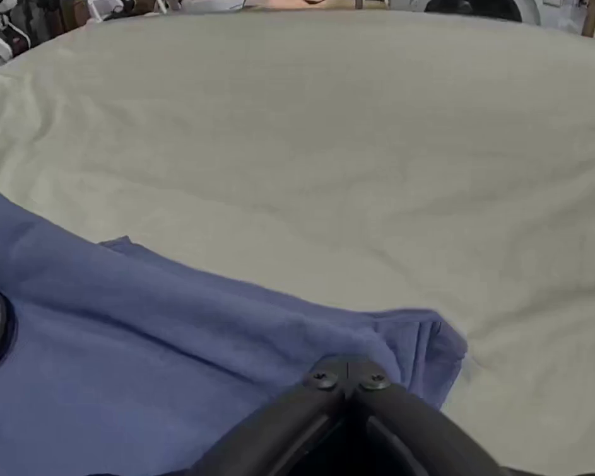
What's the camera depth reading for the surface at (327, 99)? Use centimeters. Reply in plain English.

Close to 32.5 centimetres.

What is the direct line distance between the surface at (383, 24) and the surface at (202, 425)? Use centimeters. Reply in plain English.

Close to 69.4 centimetres.

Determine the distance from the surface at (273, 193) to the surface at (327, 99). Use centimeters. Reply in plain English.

14.6 centimetres or so.

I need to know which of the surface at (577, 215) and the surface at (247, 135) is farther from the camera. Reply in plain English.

The surface at (247, 135) lies farther out.

